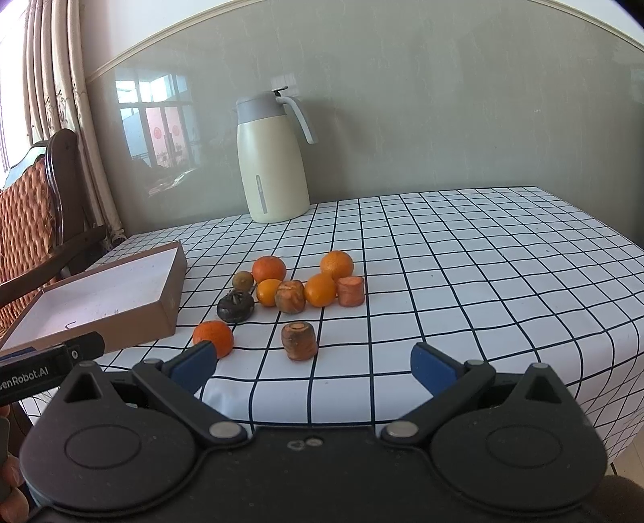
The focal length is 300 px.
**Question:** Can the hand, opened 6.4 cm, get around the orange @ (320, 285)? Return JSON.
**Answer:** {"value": true}

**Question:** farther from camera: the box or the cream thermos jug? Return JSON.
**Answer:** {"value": "cream thermos jug"}

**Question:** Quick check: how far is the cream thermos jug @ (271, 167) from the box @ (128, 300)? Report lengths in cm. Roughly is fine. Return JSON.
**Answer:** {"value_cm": 36}

